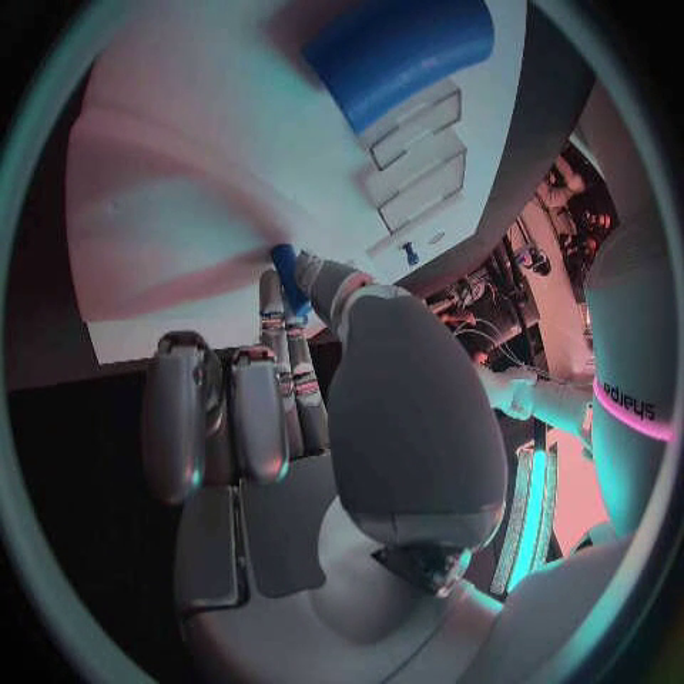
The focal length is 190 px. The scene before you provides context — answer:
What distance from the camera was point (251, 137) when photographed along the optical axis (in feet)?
0.20

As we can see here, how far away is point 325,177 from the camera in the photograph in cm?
9.7

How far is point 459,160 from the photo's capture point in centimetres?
8.7

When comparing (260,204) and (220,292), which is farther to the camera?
(220,292)

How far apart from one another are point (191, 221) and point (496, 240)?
0.58 m

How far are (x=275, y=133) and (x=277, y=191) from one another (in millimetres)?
30

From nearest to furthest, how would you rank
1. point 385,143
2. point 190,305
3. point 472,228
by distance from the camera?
1. point 385,143
2. point 190,305
3. point 472,228

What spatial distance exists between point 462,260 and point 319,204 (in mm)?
427

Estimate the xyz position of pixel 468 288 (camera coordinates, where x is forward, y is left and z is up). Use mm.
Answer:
(1163, -925, 298)

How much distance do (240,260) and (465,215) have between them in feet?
0.85

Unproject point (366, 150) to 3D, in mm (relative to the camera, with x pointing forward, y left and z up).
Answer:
(89, -17, 88)

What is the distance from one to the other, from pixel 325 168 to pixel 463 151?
0.288 feet

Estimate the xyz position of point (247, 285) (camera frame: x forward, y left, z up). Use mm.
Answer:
(153, 79, 38)

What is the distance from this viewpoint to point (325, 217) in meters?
0.13

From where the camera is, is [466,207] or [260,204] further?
[466,207]

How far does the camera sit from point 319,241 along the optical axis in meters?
0.15

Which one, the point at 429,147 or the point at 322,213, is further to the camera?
the point at 322,213

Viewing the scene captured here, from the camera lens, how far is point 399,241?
188mm

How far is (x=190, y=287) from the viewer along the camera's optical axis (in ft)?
0.37

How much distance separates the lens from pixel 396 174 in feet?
0.32

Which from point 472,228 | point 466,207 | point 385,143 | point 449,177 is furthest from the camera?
point 472,228

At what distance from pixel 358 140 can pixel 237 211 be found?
7.4 cm

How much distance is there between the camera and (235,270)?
0.13 m
